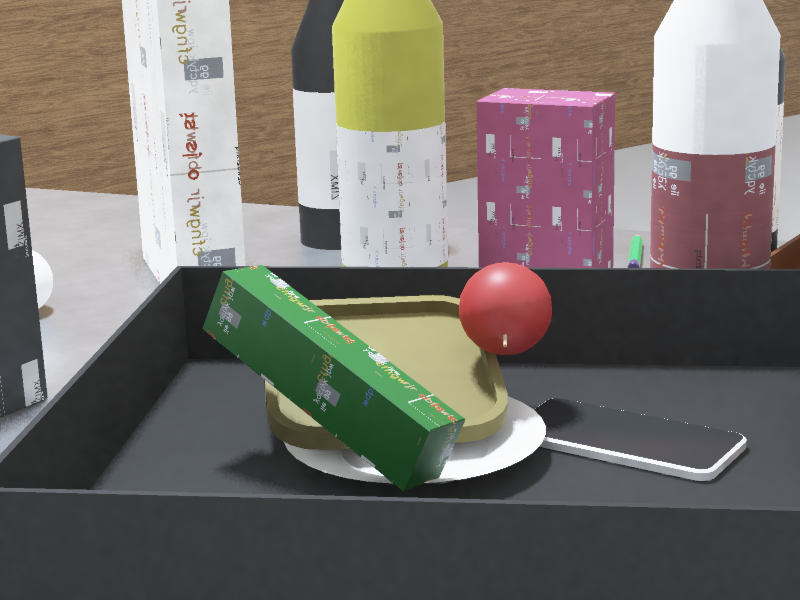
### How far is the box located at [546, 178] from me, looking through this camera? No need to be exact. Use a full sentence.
The box located at [546, 178] lies at roughly 124 cm from the camera.

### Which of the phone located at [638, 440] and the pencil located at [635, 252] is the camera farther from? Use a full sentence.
Of the phone located at [638, 440] and the pencil located at [635, 252], the one with the larger depth is the pencil.

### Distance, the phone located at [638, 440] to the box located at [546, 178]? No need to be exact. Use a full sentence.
From the phone located at [638, 440] to the box located at [546, 178] it is 35 cm.

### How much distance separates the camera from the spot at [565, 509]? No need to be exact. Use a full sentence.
Relative to the camera, the spot at [565, 509] sits at a depth of 71 cm.

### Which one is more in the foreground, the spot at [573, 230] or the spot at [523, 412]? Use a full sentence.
In this photo, of the spot at [573, 230] and the spot at [523, 412], the one closer to the camera is the spot at [523, 412].

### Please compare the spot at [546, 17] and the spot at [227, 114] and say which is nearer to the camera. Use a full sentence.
Between the spot at [227, 114] and the spot at [546, 17], the nearer to the camera turns out to be the spot at [227, 114].

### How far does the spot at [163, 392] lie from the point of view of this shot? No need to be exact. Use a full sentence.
In camera coordinates, the spot at [163, 392] has a depth of 108 cm.

